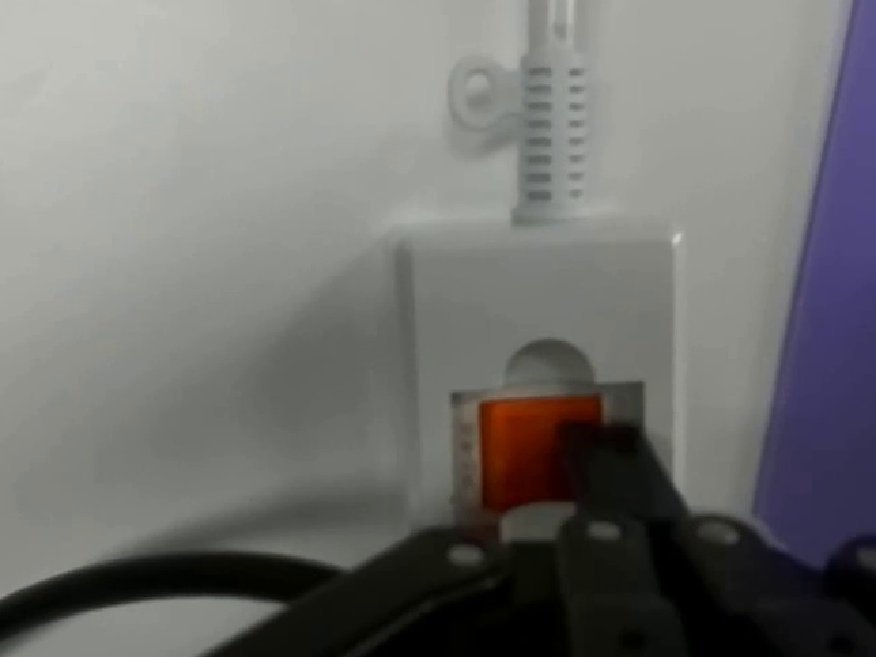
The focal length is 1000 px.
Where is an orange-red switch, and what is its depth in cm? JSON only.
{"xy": [520, 419], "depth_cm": 17.4}
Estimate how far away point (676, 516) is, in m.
0.14
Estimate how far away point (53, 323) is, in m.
0.20
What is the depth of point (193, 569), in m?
0.21
